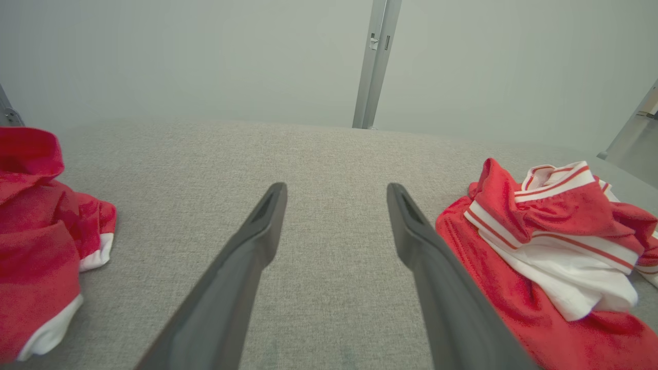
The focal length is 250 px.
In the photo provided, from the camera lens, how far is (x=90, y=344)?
0.141 m

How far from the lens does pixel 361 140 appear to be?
36.7 cm

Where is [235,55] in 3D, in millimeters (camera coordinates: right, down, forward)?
(-211, -284, 580)

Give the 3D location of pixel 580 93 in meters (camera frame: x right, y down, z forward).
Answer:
(0.690, -0.231, 0.648)

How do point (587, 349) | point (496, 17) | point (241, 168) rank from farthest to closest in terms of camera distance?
point (496, 17) > point (241, 168) > point (587, 349)

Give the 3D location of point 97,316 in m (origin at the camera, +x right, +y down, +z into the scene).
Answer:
(-0.145, 0.088, 0.152)

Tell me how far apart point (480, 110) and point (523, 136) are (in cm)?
18.5

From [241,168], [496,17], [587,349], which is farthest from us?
[496,17]

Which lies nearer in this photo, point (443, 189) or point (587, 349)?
point (587, 349)

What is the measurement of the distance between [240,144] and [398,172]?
0.669 ft

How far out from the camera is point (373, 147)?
0.355 meters

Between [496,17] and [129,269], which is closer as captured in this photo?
[129,269]

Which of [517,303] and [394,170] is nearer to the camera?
[517,303]

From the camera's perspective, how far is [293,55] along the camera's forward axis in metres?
0.587

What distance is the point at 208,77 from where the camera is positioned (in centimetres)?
60.5

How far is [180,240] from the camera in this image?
0.202 m

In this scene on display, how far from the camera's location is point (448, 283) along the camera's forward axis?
0.217ft

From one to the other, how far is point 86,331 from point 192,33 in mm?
599

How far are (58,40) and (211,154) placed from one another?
1.942ft

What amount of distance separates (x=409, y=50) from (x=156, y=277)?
637mm

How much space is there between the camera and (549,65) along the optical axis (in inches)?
23.94

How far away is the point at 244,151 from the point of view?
12.39 inches

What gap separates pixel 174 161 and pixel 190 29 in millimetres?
427
